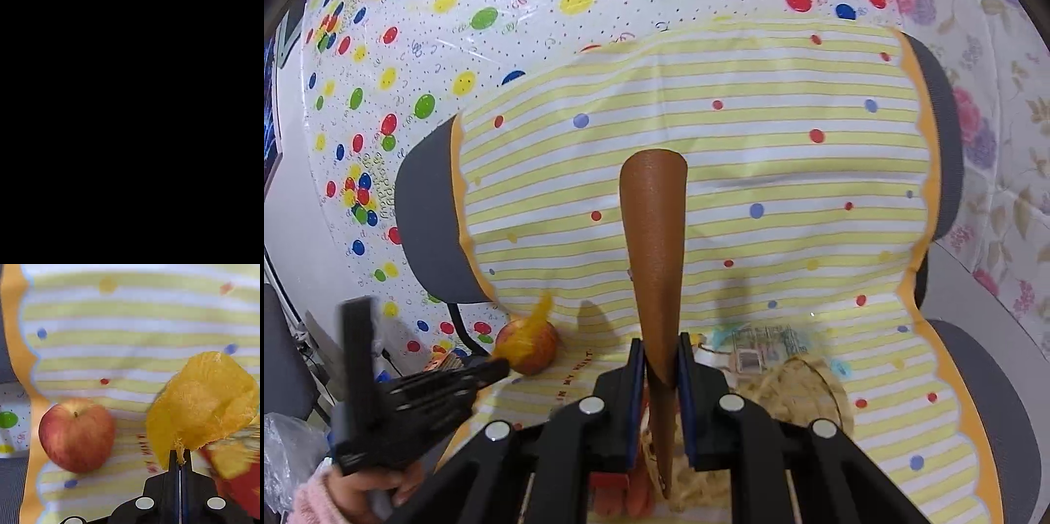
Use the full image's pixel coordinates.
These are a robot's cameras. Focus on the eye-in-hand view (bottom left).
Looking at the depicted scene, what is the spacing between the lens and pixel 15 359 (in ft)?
0.685

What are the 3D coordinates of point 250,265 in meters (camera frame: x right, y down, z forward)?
(0.114, -0.133, 0.181)

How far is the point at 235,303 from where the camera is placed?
0.198m

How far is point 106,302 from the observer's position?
0.614 ft

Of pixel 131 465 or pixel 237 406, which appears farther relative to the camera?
pixel 131 465

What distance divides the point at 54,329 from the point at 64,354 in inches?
1.07

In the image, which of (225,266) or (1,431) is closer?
(225,266)

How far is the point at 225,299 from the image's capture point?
0.637ft

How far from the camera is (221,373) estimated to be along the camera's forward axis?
0.438 ft

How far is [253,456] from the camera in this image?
0.605 feet

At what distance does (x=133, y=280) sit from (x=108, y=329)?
49 millimetres

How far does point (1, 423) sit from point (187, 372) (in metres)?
0.419

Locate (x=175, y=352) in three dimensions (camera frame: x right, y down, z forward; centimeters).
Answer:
(4.4, -4.1, 22.0)

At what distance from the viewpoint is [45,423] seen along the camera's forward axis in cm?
20.8

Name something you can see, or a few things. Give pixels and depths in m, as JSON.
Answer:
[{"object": "red apple", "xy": [76, 440], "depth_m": 0.199}, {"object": "striped cloth", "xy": [176, 304], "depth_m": 0.192}, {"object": "crumpled yellow wrapper", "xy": [202, 404], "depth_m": 0.126}]

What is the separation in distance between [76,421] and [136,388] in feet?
0.240

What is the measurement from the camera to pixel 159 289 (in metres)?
0.184

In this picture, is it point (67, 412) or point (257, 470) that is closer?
point (257, 470)
